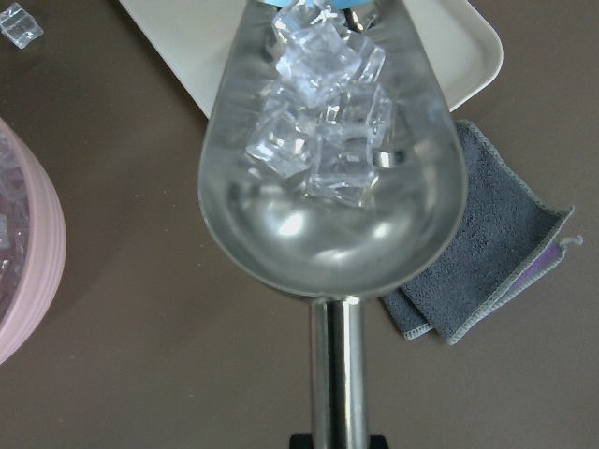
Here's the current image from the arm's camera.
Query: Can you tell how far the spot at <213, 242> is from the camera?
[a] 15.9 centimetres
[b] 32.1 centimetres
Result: b
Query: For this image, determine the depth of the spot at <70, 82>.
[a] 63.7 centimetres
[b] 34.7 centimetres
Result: b
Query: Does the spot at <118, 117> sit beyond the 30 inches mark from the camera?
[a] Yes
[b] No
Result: b
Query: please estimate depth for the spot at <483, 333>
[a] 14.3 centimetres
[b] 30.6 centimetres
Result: b
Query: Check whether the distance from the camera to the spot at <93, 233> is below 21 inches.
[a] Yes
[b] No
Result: a
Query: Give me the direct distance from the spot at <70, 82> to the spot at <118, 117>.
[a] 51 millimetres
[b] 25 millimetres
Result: a
